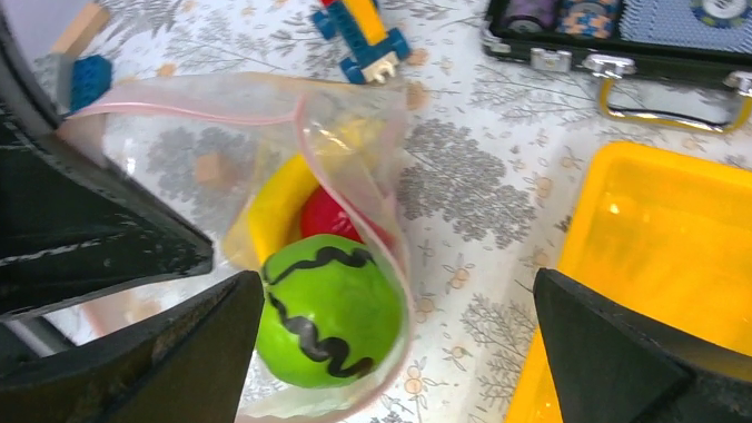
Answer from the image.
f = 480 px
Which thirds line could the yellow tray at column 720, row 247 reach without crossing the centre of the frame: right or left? Right
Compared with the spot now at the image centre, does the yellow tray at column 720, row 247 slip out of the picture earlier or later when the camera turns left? Earlier
